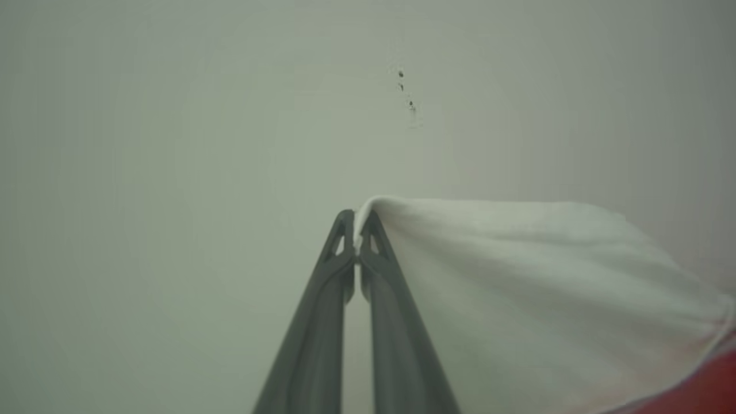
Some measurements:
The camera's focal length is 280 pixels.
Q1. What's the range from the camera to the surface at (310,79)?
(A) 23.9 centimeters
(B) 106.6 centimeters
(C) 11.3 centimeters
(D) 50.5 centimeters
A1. A

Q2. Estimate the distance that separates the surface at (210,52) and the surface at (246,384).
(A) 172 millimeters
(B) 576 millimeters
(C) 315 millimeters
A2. C

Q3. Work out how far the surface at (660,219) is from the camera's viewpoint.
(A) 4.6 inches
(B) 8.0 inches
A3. B

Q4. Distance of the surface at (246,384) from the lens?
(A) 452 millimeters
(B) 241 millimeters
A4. B

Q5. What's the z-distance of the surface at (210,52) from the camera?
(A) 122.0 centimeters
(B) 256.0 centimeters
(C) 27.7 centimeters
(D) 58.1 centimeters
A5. C

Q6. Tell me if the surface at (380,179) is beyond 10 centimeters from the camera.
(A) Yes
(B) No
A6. A

